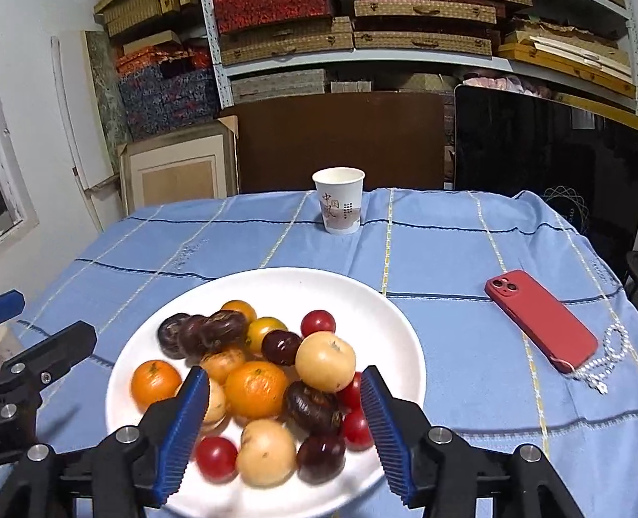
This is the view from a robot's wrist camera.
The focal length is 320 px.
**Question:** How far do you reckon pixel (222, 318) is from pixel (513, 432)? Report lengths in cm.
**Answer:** Roughly 25.2 cm in a straight line.

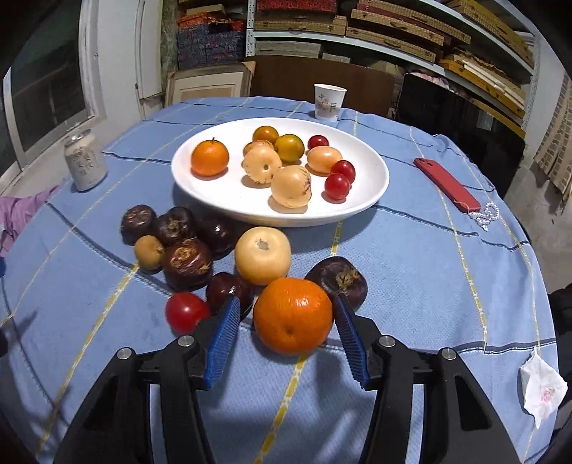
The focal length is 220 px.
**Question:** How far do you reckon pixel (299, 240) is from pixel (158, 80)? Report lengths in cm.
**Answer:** Roughly 168.7 cm in a straight line.

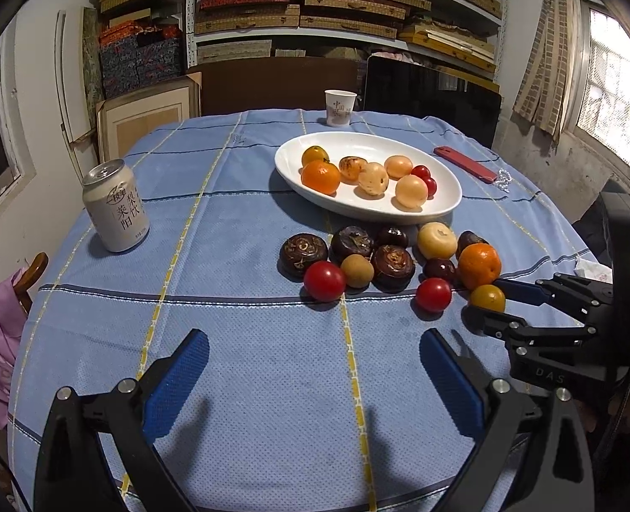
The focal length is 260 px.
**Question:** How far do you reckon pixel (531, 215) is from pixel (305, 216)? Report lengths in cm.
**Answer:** Roughly 41.6 cm in a straight line.

